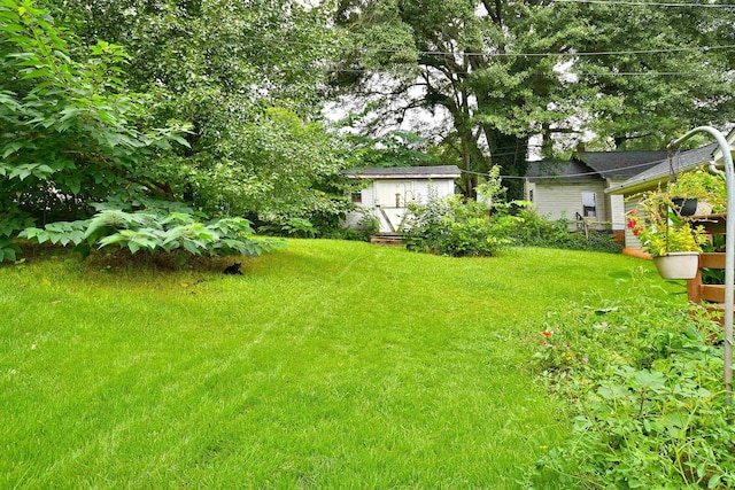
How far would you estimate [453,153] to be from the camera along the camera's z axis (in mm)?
22984

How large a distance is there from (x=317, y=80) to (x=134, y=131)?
11.9ft

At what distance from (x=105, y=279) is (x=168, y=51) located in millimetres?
2899

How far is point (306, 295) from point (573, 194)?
15607 millimetres

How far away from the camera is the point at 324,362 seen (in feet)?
9.29

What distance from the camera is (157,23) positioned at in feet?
15.1

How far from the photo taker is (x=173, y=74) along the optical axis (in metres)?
4.79

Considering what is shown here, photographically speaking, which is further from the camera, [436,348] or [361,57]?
[361,57]

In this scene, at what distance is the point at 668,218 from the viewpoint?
2.72 m

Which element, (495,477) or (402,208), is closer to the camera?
(495,477)

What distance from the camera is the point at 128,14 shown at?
4605 mm

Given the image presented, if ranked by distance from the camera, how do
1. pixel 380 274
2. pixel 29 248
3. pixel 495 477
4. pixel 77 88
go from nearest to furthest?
pixel 495 477
pixel 77 88
pixel 29 248
pixel 380 274

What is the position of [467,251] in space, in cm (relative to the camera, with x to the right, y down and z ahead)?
(240, 16, 888)

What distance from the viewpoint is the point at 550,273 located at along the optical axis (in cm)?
682

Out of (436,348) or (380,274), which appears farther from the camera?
(380,274)

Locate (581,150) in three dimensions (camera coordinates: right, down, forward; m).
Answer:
(11.31, -4.97, 19.66)

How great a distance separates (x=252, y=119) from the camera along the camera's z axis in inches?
210

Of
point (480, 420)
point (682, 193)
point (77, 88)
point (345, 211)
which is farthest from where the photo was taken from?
point (345, 211)

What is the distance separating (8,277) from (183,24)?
11.7 feet

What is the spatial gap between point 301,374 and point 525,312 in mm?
2913

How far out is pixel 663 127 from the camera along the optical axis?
13031 mm

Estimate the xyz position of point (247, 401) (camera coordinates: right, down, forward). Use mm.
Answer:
(-698, 909, 2166)

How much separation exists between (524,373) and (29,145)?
4.79 metres
